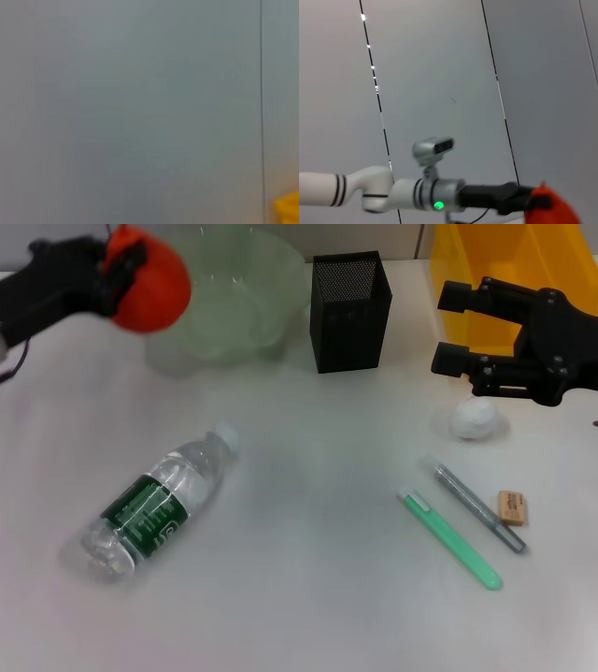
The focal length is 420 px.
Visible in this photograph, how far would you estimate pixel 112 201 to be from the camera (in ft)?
1.276

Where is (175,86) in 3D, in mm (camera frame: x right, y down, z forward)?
(26, -26, 426)

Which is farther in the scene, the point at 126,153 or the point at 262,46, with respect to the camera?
the point at 262,46

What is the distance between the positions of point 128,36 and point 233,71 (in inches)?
5.95

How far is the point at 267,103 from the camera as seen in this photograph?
1.719 feet

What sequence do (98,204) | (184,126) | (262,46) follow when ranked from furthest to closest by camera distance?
(262,46) > (184,126) > (98,204)

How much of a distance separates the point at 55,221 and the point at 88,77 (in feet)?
0.404

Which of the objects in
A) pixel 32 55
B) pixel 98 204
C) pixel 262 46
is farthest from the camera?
pixel 262 46

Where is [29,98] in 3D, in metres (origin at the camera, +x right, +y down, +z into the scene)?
(-0.095, -0.011, 0.338)

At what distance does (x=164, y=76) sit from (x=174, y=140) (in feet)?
0.217

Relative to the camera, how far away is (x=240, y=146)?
495mm

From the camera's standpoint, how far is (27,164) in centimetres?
34.1

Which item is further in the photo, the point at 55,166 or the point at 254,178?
the point at 254,178

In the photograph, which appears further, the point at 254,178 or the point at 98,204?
the point at 254,178

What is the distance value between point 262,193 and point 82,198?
25.2 cm

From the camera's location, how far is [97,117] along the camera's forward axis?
0.374m

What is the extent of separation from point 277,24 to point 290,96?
98mm

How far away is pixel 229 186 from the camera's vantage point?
48.5cm

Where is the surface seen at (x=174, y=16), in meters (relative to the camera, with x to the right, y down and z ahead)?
(0.025, -0.097, 0.420)

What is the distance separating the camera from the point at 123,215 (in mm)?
397

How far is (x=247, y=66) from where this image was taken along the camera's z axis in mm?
496

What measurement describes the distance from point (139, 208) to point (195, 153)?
0.085m

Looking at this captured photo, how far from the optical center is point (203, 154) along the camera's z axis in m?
0.456
